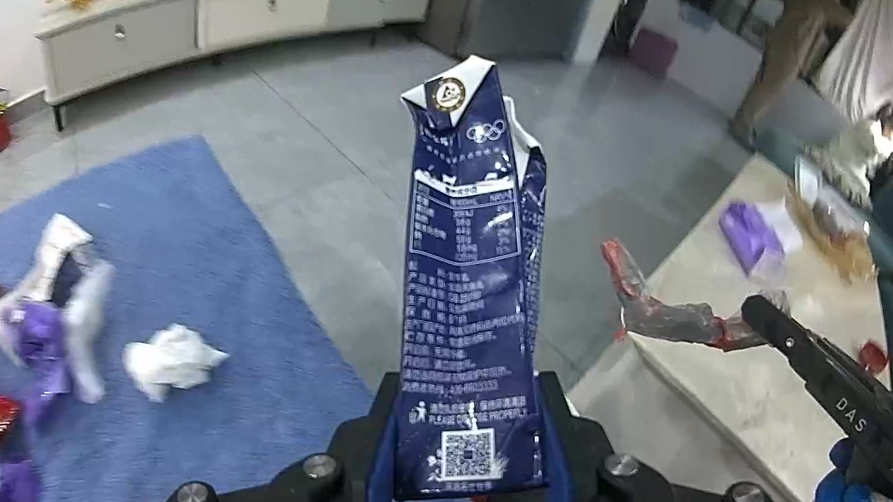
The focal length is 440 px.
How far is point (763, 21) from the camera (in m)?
2.616
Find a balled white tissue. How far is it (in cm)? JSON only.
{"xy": [170, 360], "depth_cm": 22.9}
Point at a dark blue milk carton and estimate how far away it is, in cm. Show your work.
Location: (470, 289)
Edges: (403, 279), (539, 279)
Span in the image = 539 − 403 = 136 px
Physical span ≈ 3.8 cm
Depth = focal length × physical span / span in the image = 440 × 3.8 / 136 = 12.3 cm
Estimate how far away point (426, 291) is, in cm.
11.6
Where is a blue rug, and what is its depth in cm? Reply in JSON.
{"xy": [209, 247], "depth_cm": 32.8}
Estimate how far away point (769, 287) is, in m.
0.642
